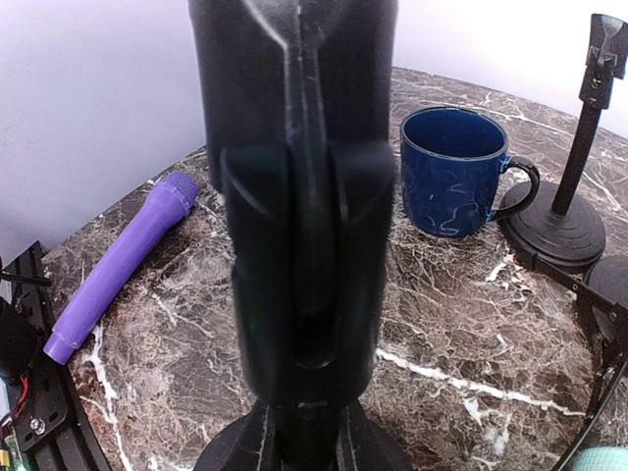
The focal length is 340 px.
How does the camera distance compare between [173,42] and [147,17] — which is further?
[173,42]

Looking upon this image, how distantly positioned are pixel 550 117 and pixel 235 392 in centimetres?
54.9

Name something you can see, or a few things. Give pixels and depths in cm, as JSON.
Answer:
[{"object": "blue mug", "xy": [456, 172], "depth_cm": 21.8}]

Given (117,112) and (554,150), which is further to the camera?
(117,112)

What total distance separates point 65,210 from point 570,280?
1.919 feet

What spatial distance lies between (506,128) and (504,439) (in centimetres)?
39.2

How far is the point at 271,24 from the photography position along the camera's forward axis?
0.043 meters

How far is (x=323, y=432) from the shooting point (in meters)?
0.067

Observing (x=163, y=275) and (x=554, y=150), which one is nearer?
(x=163, y=275)

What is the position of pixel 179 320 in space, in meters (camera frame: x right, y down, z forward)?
(-0.104, 0.069, 0.259)

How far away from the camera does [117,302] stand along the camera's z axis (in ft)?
0.922

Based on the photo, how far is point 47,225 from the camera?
392 millimetres

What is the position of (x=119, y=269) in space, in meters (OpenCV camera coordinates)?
(-0.173, 0.031, 0.280)

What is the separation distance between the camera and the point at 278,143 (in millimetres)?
48

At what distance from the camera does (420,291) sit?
242 millimetres

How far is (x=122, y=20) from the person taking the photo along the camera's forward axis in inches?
13.57

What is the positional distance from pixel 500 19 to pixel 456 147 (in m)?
0.368

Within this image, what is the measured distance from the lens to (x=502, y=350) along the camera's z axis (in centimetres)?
19.4
